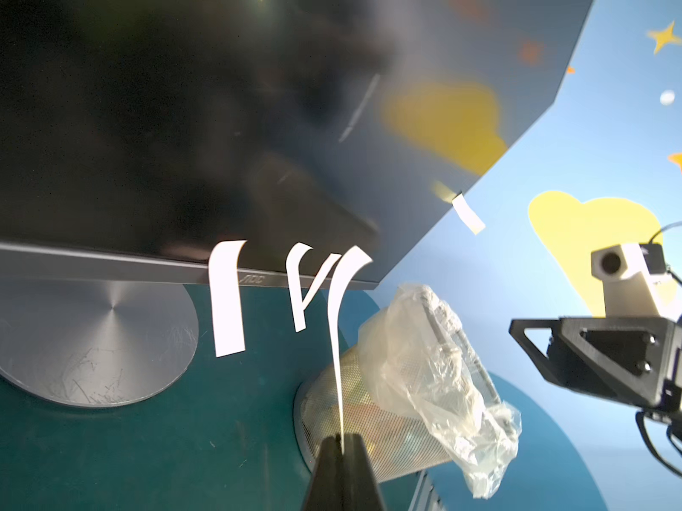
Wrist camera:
Input: Tell which is farther away: pixel [601, 423] or pixel [498, 69]. Format: JSON
Output: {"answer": "pixel [601, 423]"}
Input: Determine whether pixel [72, 152] is positioned farther from the camera than pixel [343, 465]. Format: JSON
Output: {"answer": true}
Input: How far is pixel [131, 209] from me, looking through this camera in cm? Format: JSON
Output: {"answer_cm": 12.6}
Input: How far do you reckon pixel [601, 423] is from pixel [541, 364] in cm? Format: JSON
Output: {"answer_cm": 48.8}
Input: What's the spatial distance between pixel [131, 209] and pixel [387, 395] in cm? Format: JSON
Output: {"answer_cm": 31.6}
Input: Which one's further back, pixel [541, 364] or pixel [387, 395]? Format: JSON
Output: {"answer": "pixel [387, 395]"}
